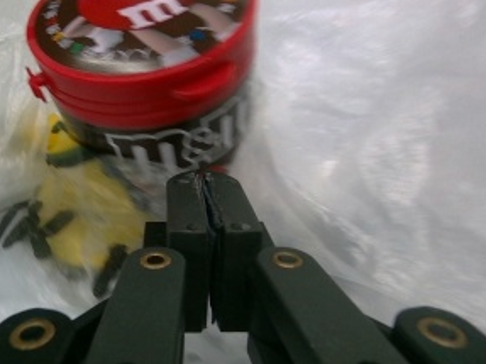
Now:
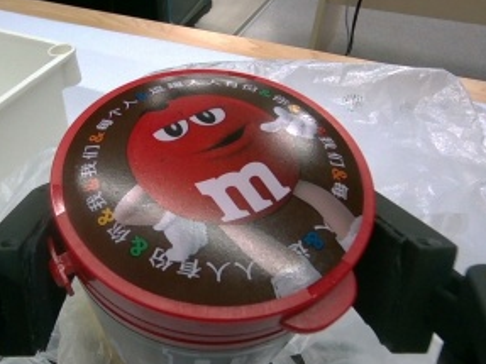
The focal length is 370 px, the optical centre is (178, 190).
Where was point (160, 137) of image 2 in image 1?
moved
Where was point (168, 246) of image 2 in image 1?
moved
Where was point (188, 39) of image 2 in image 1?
out of view
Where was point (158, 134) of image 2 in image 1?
moved
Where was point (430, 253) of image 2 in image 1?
on the gripper
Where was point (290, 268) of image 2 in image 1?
moved
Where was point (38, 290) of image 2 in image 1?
on the gripper
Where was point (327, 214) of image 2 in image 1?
moved
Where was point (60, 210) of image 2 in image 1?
moved
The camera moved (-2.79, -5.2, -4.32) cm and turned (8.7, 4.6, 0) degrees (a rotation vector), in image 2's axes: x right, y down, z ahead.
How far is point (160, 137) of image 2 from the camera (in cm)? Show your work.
In image 1: it moved, so can't triangulate
Depth ~ 8.7 cm
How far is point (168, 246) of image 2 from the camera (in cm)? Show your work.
In image 1: it moved, so can't triangulate
Depth ~ 6.9 cm
